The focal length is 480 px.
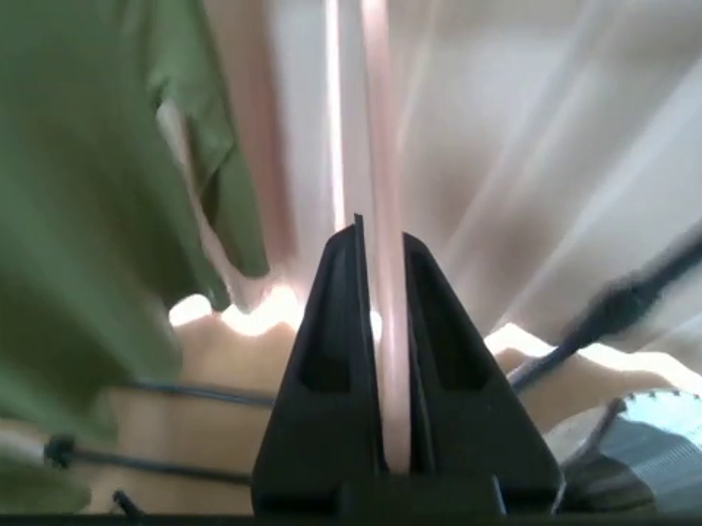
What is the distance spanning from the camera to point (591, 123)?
1.928 feet

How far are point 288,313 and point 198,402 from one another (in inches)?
10.43

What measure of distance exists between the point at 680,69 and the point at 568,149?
0.487ft

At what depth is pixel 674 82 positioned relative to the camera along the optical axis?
52.8 centimetres

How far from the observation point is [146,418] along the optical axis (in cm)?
92.8

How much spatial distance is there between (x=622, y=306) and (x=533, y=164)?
0.36 metres

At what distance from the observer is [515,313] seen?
105.5 centimetres

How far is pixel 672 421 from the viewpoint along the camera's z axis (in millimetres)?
728

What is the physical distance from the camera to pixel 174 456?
0.91 meters

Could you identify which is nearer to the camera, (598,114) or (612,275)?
(598,114)

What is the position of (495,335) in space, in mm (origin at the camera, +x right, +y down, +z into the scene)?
(337, 170, 1124)

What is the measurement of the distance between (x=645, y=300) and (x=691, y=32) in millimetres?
320

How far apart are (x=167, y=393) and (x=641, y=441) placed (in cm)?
87.2

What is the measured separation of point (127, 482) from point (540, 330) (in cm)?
92.2

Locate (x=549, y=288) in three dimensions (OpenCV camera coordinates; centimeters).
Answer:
(39.2, 5.1, 95.0)

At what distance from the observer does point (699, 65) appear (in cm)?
50.6

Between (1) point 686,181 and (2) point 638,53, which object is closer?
(2) point 638,53

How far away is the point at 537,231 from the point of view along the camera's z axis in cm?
81.5

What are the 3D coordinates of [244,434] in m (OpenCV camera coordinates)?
(-0.214, 0.345, 0.947)

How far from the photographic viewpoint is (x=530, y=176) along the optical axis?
0.69 meters
